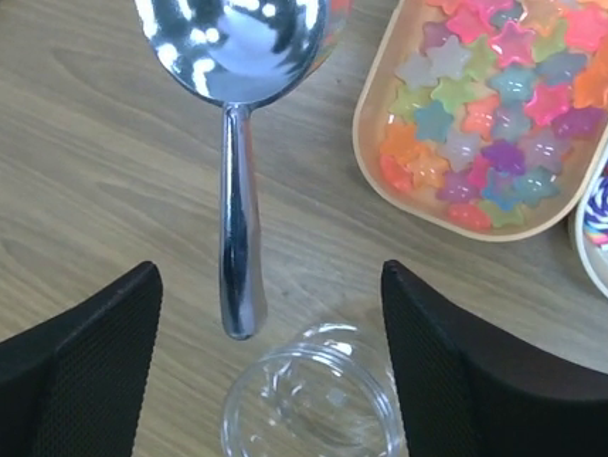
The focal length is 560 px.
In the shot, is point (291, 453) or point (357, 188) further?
point (291, 453)

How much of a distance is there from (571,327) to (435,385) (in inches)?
8.08

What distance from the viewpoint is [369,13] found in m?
0.292

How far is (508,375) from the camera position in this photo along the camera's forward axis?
0.076 metres

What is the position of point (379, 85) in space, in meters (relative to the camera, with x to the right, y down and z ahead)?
(0.035, -0.067, 0.261)

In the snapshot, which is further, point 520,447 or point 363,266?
point 363,266

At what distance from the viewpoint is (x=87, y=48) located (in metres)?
0.350

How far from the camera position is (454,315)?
10.4cm

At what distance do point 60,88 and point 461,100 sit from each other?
0.840 feet

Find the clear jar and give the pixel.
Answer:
(312,443)

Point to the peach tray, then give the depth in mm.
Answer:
(469,229), 252 mm

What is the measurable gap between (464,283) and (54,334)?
0.228 metres

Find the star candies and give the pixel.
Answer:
[527,43]

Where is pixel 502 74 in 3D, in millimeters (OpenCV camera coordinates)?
(94, -73, 262)

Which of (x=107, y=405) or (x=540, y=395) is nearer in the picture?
(x=540, y=395)

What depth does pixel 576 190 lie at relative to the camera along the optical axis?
22.8 centimetres

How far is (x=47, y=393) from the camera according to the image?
0.084 meters

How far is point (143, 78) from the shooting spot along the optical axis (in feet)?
1.110

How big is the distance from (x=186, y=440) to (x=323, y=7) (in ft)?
0.968

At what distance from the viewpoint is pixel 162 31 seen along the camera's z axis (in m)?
0.143
